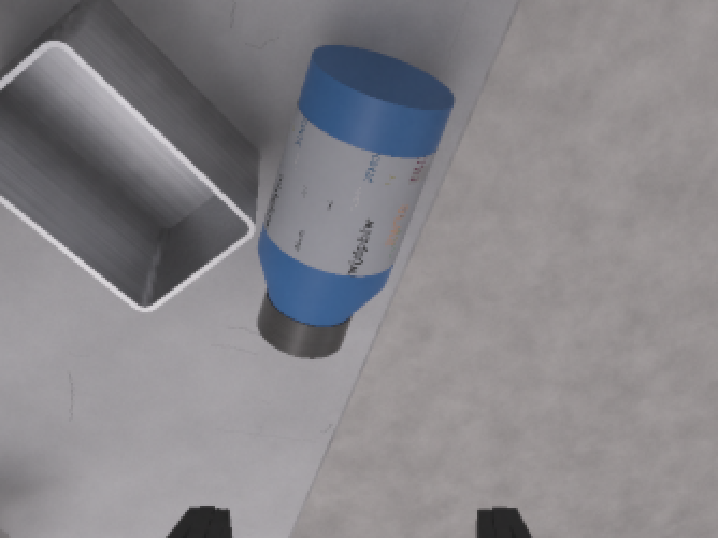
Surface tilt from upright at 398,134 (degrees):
78 deg
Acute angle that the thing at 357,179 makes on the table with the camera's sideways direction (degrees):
73 deg
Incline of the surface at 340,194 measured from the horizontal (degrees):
15 deg
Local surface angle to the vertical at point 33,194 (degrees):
0 deg
